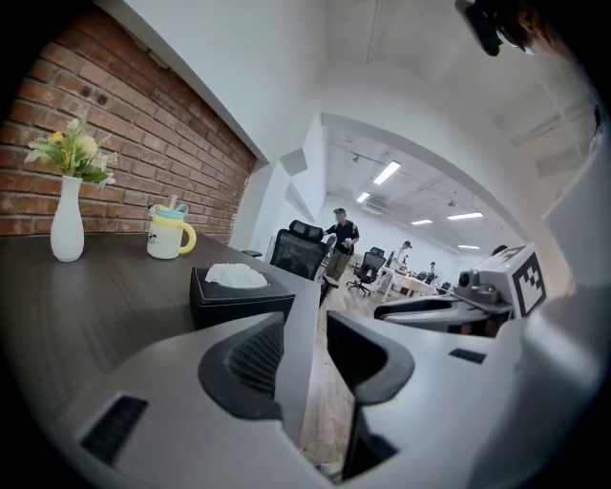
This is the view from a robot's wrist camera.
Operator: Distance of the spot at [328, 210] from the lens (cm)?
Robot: That's 517.9cm.
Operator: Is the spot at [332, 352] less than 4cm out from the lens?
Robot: No
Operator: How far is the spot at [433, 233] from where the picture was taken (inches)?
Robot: About 188.6in from the camera.
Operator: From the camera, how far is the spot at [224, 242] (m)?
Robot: It's about 1.086m away.
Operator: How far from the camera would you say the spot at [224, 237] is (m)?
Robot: Somewhere near 1.069m.
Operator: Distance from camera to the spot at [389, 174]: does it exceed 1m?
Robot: Yes
